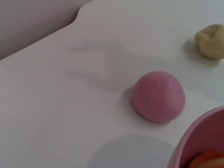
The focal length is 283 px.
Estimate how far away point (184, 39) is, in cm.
48.0
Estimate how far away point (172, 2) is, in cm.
56.0
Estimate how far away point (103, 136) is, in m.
0.32
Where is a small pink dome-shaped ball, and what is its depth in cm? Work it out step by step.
Pixel: (158, 96)
Opposite edges: (140, 115), (176, 79)
Size in the image = √((176 - 140)² + (115 - 79)²) = 51 px
True size ≈ 6.3 cm
Distance from the camera = focal length × true size / size in the image = 283 × 6.3 / 51 = 35.0 cm
